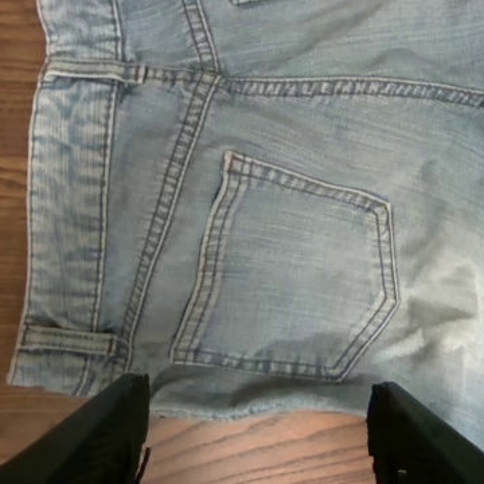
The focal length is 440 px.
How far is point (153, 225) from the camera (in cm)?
25.7
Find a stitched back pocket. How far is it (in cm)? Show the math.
Pixel: (292, 307)
Edges: (201, 256), (394, 310)
Span in the image = √((394 - 201)² + (310 - 256)²) = 200 px
Actual span ≈ 13.0 cm
Distance from the camera = focal length × actual span / span in the image = 440 × 13.0 / 200 = 28.6 cm
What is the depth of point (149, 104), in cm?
24.5
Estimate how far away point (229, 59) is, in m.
0.25
